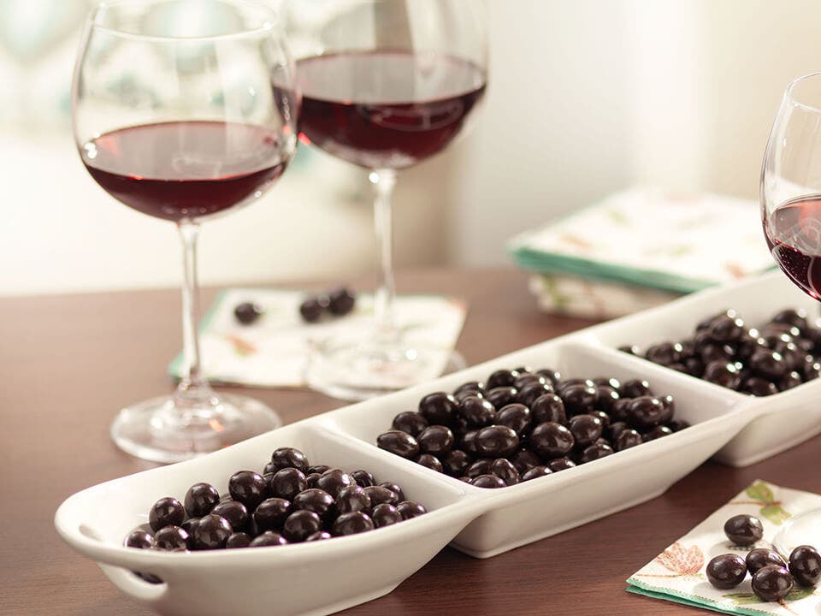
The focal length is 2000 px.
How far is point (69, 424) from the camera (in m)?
0.975
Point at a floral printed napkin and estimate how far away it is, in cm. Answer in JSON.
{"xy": [297, 339], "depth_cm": 110.8}
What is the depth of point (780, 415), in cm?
91.2
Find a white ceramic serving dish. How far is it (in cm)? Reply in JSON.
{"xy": [583, 480], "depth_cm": 82.8}
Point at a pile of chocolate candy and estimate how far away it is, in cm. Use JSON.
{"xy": [528, 425], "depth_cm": 86.6}
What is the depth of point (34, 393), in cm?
101.7
